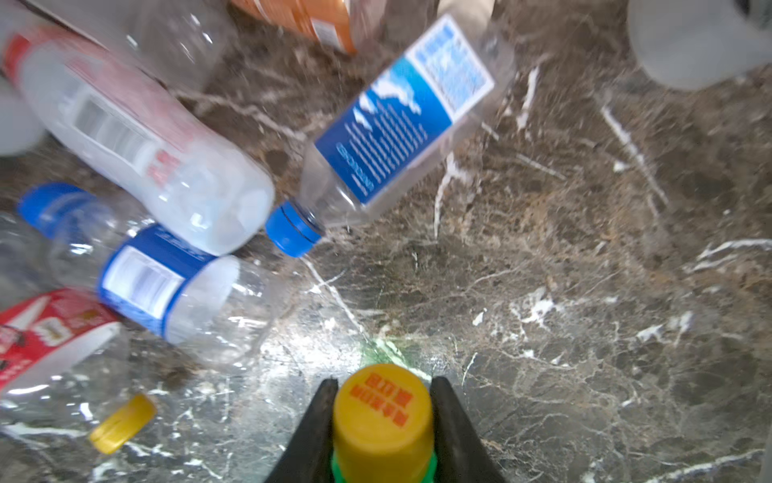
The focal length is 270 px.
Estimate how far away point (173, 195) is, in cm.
13.2
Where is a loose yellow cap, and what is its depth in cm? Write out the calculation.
Position in the image: (124, 424)
Endpoints: (114, 413), (133, 436)
Size in pixels = √((133 − 114)² + (436 − 413)²) = 30 px
True size ≈ 1.8 cm
Depth = focal length × true size / size in pixels = 270 × 1.8 / 30 = 16.2 cm
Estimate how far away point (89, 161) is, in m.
0.15
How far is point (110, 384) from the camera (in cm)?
17.2
